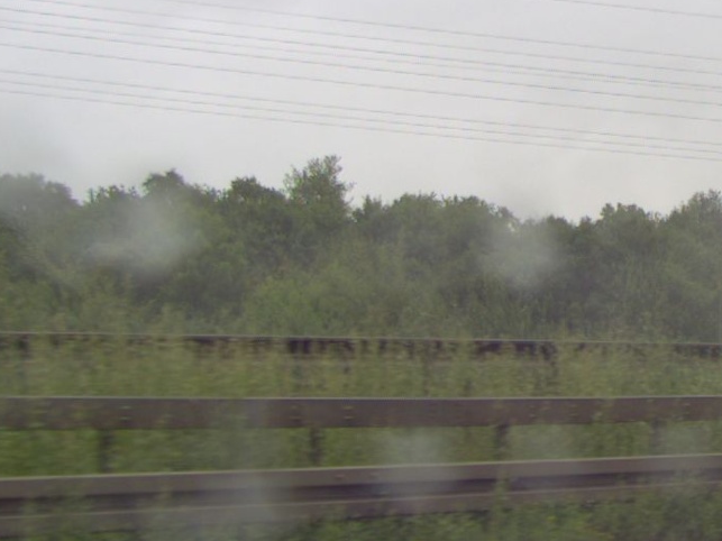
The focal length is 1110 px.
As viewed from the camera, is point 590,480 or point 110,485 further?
point 590,480

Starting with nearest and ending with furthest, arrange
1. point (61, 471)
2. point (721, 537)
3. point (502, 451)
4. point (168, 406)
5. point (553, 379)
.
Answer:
point (61, 471) → point (168, 406) → point (502, 451) → point (721, 537) → point (553, 379)

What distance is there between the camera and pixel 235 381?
683 cm

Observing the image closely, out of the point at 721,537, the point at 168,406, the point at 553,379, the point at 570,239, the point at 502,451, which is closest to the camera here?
the point at 168,406

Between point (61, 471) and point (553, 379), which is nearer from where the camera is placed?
point (61, 471)

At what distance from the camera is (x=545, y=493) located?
7.24 m

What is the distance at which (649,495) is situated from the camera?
7478 millimetres

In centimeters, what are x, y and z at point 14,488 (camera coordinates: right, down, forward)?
(-181, 112, 621)

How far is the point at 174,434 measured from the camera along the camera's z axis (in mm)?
6867

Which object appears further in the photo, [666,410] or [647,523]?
[666,410]

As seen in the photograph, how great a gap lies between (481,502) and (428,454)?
0.92 metres

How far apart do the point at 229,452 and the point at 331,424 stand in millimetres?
805

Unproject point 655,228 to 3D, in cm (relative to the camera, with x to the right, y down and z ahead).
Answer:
(1631, -235, 6004)

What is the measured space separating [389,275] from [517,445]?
86.3ft

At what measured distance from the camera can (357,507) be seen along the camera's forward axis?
22.3 ft

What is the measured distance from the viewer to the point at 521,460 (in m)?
7.27

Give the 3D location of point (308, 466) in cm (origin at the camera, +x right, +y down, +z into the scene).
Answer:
(-30, 114, 677)

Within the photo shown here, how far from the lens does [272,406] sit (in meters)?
6.98

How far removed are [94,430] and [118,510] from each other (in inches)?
25.1

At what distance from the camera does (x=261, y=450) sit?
22.6ft

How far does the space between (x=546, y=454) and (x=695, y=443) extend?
1675mm

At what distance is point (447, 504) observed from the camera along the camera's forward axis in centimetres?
701

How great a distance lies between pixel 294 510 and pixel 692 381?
4610mm
